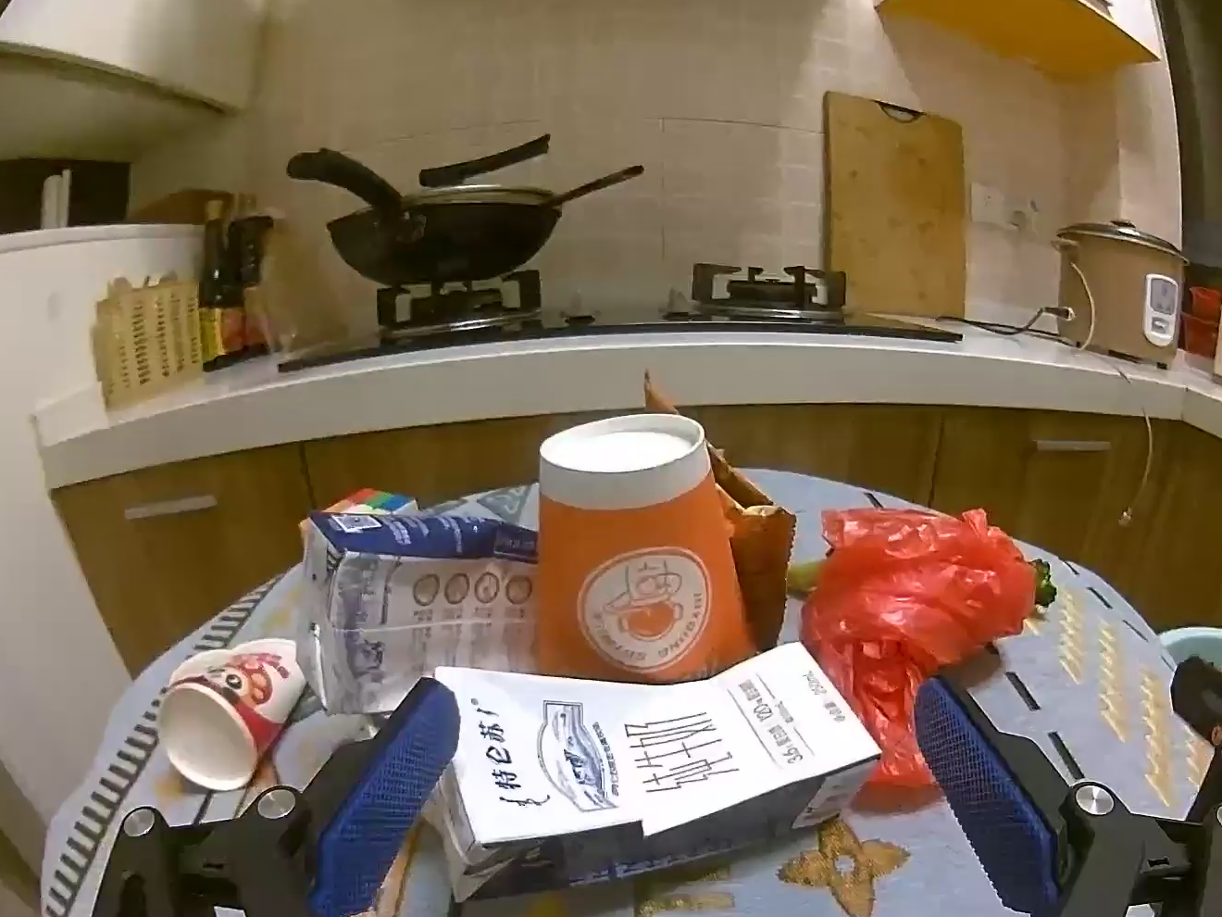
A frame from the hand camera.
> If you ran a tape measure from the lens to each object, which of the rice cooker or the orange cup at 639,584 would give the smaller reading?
The orange cup.
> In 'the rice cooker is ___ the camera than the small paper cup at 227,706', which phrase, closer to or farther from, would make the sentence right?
Farther from.
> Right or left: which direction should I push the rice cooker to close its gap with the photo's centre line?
Left.
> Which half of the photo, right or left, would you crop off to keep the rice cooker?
Left.
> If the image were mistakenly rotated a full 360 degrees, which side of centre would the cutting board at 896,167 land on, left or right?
Right.
